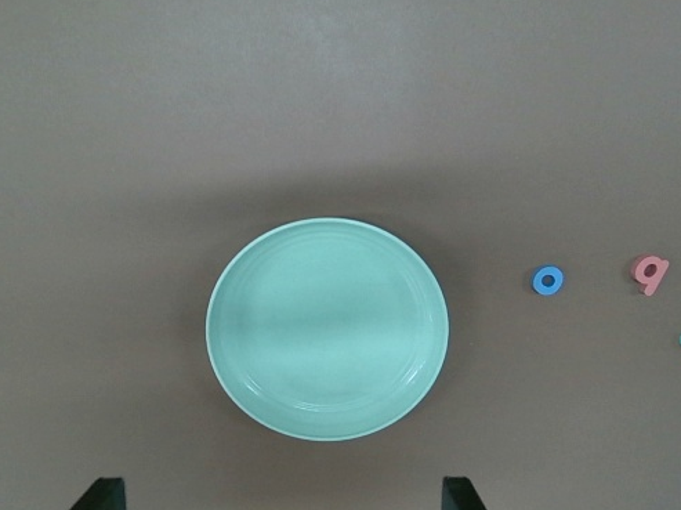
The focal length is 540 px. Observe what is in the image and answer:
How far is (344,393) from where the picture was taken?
46.9 cm

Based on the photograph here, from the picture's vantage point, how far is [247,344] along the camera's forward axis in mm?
451

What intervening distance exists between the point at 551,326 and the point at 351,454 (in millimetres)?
214

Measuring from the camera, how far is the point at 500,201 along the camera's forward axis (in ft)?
1.439

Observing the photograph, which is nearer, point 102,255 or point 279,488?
point 102,255

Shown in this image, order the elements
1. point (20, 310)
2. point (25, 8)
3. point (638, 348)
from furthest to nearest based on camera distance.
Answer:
point (638, 348), point (20, 310), point (25, 8)

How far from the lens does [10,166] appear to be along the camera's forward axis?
41.1cm

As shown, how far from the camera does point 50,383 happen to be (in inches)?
18.05

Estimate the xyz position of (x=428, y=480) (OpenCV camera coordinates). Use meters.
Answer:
(0.085, 0.216, 0.503)

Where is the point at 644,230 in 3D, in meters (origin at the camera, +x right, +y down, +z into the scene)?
(0.250, -0.020, 0.451)

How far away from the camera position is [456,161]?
1.407ft

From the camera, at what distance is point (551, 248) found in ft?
1.478

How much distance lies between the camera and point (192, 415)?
47.4cm

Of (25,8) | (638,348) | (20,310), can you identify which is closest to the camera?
(25,8)

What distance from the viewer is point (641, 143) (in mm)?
432

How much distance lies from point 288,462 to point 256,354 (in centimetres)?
11.8

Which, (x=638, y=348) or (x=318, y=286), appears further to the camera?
(x=638, y=348)

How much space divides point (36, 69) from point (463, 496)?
0.418 m

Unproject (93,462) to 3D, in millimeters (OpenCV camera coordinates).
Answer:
(-232, 195, 481)

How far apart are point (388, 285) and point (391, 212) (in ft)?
0.198

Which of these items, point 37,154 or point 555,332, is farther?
point 555,332

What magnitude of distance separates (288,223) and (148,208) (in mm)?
112

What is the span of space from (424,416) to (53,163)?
0.381 m
